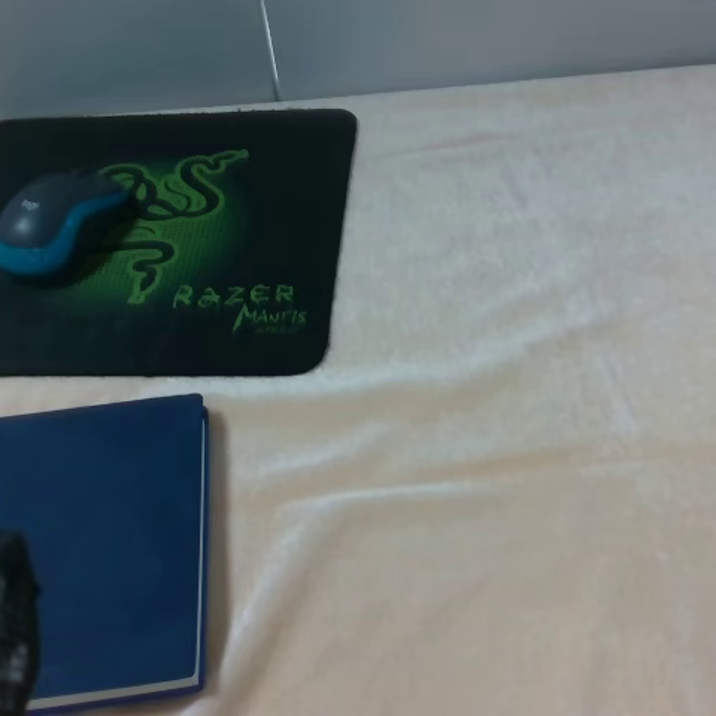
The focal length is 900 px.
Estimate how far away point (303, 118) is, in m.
0.667
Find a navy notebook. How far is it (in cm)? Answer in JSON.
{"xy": [102, 488], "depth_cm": 43.1}
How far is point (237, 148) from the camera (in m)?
0.647
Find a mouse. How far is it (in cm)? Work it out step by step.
Location: (39, 237)
Edges: (23, 188), (87, 251)
Apparent span = √((87 - 23)² + (251 - 188)²) = 90 px
Real span ≈ 5.5 cm
Distance = focal length × real span / apparent span = 900 × 5.5 / 90 = 55.0 cm
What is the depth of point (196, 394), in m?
0.465
